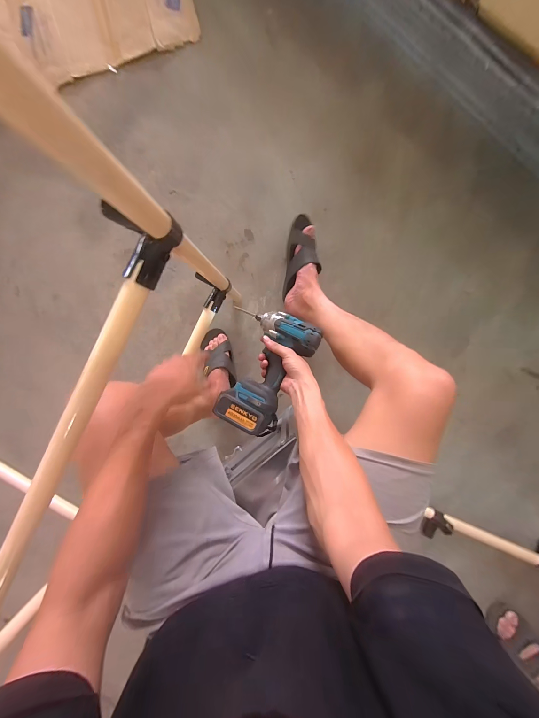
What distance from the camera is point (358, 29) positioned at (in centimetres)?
74.6

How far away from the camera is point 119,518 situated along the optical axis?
323mm

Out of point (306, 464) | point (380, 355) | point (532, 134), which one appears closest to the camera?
point (306, 464)

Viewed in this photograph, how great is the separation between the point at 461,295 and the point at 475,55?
0.543 metres

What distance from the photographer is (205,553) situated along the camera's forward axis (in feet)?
1.345

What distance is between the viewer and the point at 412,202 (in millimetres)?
817

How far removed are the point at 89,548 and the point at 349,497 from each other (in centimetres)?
29.3

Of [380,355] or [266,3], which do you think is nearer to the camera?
[380,355]

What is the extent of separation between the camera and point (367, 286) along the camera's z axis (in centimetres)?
85.4

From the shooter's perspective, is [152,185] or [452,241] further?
[152,185]

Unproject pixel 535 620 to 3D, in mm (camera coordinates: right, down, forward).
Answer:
(816, 800, 874)

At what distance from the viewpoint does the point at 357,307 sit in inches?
34.12

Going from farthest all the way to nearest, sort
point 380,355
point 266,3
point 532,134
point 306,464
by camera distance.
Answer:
point 266,3 > point 532,134 > point 380,355 > point 306,464

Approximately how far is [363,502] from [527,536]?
90.9 cm

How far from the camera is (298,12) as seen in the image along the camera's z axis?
78.8 centimetres

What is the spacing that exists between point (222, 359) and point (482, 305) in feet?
2.479

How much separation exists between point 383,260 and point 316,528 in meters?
0.746

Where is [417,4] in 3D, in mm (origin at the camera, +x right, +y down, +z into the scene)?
(344, -821, 661)

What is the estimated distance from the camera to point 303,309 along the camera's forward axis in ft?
2.500

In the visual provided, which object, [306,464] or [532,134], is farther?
[532,134]

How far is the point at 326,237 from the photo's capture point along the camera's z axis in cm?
84.3

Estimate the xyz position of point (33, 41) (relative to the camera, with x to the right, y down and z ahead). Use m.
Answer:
(-0.693, -0.935, 0.838)

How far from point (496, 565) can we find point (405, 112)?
53.68 inches
